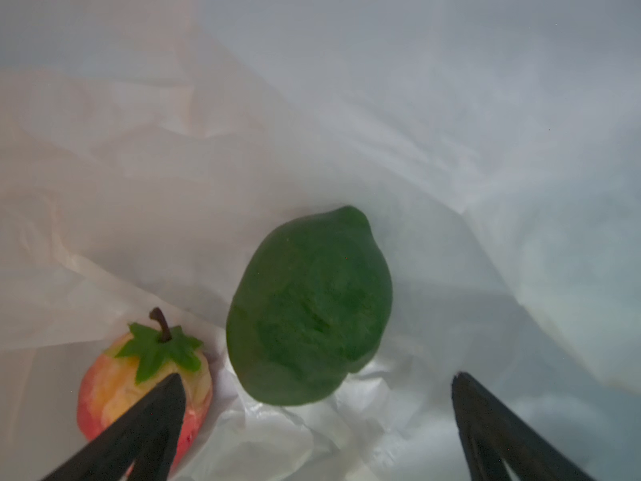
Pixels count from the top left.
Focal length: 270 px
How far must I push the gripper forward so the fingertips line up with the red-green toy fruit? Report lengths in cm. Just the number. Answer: 4.0
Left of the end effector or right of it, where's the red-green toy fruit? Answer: left
